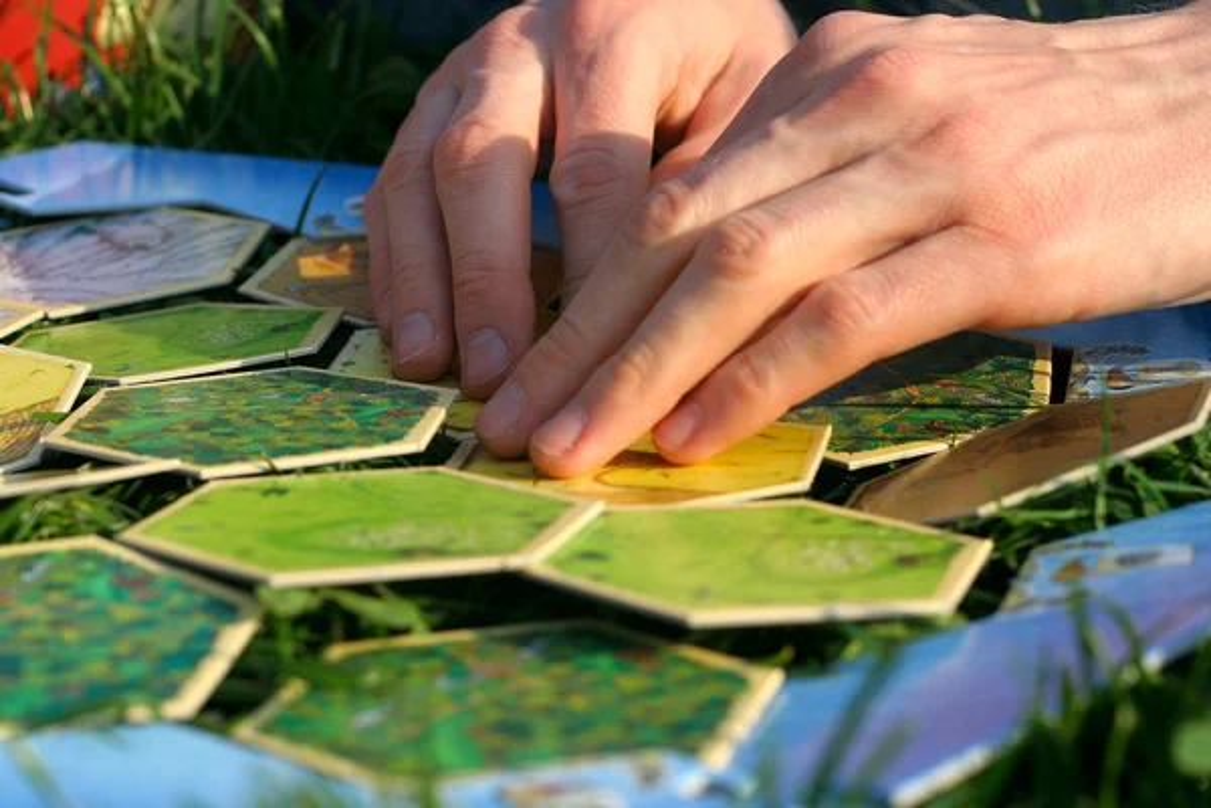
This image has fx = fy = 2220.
The Euclidean distance from the board game piece at (511, 703) to the surface at (438, 275) measures 17cm.
Between the surface at (1109, 196) and the surface at (208, 532), the lens is nearest to the surface at (208, 532).
The board game piece at (511, 703) sits 36cm from the camera.
The photo places the surface at (438, 275) at a depth of 51cm.
The surface at (854, 538) has a depth from the camera of 40cm.
